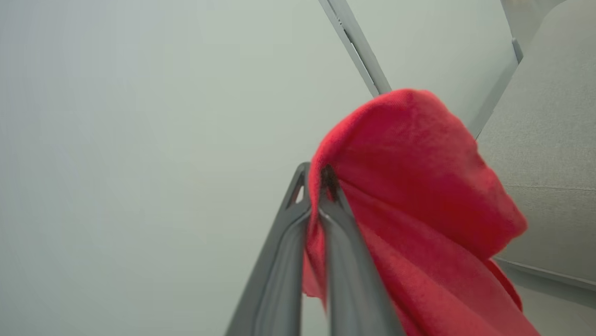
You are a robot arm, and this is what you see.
How far is point 154,149 from me, looking through this camera, in mm? Roughly is fine. 458 mm, roughly.
Let me know the depth of point 198,323. [mm] Roughly is fine. Roughly 523 mm from the viewpoint.
Quick one: point 531,63 or point 78,177, which is farther out from the camera? Point 531,63 is deeper.
So how far away from us is point 172,111 in this picture, in mm? Roughly is fine. 467 mm or so.
Depth-wise, which is further back, point 488,94 or point 171,45? Farther: point 488,94
Straight-line distance, point 171,45 to point 198,323, in mm? Roughly is fine. Roughly 544 mm.
Measure how far point 488,94 and point 531,63 are from each other. [mm] Roughly is fine. They're about 404 mm apart.
